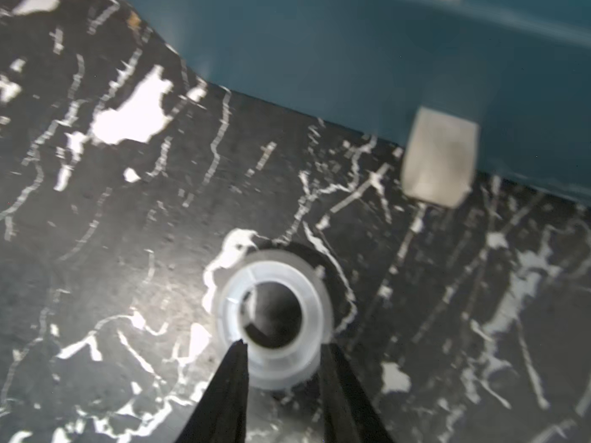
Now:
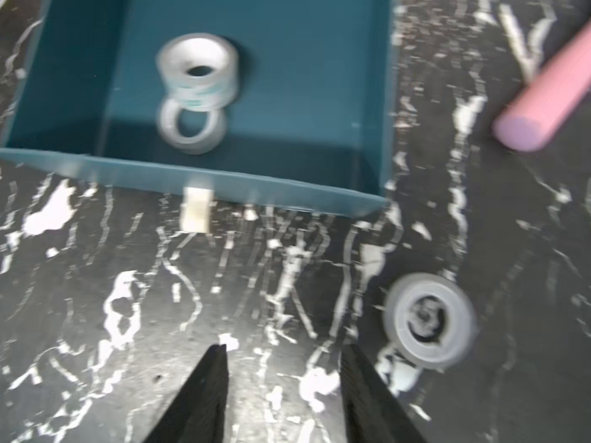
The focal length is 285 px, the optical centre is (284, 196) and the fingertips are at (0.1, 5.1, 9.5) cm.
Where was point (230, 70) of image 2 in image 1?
out of view
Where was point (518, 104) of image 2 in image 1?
out of view
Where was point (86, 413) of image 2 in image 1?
[162, 421]
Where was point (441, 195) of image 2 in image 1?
out of view
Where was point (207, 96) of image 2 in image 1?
out of view
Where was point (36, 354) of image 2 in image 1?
[98, 319]
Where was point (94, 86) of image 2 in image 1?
out of view
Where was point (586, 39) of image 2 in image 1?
out of view
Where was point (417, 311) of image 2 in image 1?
out of view
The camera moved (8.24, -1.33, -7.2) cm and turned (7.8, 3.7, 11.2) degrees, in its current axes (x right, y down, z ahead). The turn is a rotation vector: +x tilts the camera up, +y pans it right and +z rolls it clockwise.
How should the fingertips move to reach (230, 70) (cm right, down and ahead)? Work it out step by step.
Same point in image 1: out of view, so can't triangulate
Depth by eye ≈ 17.6 cm
Right of the camera ≈ -3.3 cm
Down from the camera ≈ -7.3 cm
From the fingertips = (right, down, depth) - fingertips = (-3.3, -7.3, 17.6) - (0.1, 5.1, 9.5) = (-3.4, -12.4, 8.1) cm
Would closing now pinch that exact spot? no
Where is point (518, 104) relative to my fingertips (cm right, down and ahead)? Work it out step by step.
Same point in image 1: out of view, so can't triangulate
Depth by eye ≈ 16.7 cm
Right of the camera ≈ 13.8 cm
Down from the camera ≈ -5.0 cm
From the fingertips = (right, down, depth) - fingertips = (13.8, -5.0, 16.7) - (0.1, 5.1, 9.5) = (13.7, -10.1, 7.2) cm
Would closing now pinch that exact spot? no
